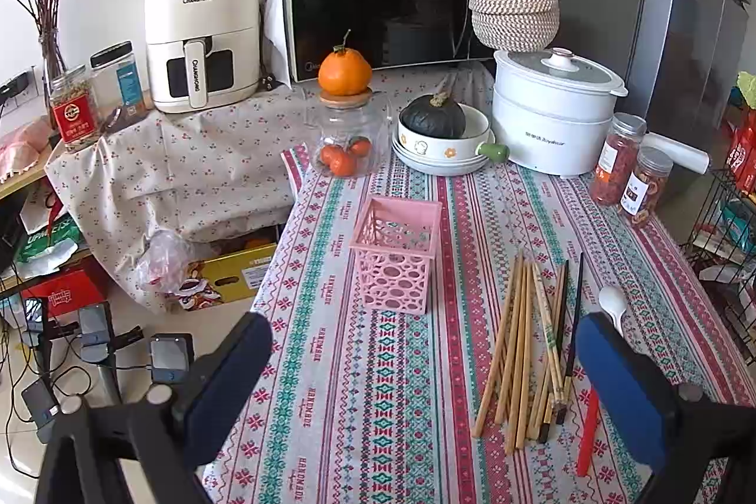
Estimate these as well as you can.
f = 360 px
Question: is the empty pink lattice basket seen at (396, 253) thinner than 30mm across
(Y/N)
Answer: N

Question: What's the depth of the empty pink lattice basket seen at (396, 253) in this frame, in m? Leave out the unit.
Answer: 0.309

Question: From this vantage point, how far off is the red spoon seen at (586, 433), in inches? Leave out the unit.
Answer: 10.2

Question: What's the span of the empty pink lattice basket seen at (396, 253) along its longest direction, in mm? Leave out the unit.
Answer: 117

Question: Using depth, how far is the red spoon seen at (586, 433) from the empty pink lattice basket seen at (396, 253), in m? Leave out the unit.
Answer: 0.243

